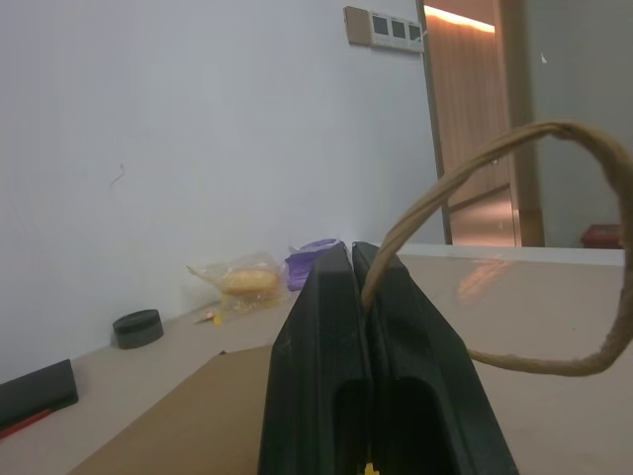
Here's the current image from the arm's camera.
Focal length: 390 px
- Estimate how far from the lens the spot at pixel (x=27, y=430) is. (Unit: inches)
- about 16.0 inches
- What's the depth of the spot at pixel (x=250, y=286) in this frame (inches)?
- about 24.6 inches
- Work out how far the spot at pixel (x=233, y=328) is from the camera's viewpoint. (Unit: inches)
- about 22.6 inches
